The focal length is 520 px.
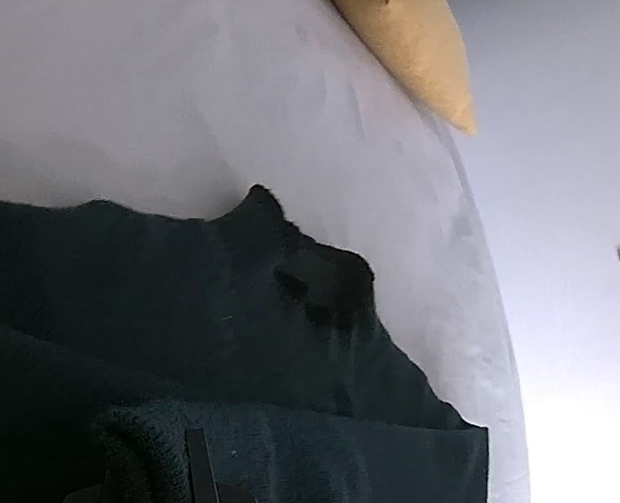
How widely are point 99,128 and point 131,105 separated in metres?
0.031

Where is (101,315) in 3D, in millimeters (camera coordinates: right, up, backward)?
(-73, -22, -175)

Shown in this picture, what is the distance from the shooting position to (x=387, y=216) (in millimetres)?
535

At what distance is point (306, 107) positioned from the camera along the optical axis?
44.9 cm

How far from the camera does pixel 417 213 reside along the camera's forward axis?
644 millimetres

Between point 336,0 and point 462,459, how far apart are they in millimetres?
603

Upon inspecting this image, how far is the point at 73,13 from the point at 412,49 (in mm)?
577

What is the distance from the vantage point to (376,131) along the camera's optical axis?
61.7 cm

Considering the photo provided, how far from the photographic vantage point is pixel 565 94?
1.897 m

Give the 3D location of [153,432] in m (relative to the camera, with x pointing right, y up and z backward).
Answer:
(-0.032, -0.038, -0.103)

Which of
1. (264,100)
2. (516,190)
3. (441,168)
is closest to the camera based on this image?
(264,100)

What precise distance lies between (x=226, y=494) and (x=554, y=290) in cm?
192.5

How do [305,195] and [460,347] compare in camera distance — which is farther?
[460,347]

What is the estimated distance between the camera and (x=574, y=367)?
1.678 metres

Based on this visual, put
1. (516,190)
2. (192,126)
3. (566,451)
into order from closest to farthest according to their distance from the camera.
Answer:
(192,126), (566,451), (516,190)

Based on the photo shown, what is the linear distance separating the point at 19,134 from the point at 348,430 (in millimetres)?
207

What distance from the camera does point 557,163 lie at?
1.870 m

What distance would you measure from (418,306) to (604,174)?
5.371 ft

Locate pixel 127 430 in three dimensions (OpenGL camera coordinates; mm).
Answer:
(-38, -38, -102)

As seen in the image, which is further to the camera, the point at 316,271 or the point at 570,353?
the point at 570,353

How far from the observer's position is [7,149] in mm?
166

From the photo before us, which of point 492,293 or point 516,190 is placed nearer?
point 492,293

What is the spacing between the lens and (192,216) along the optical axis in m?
0.250
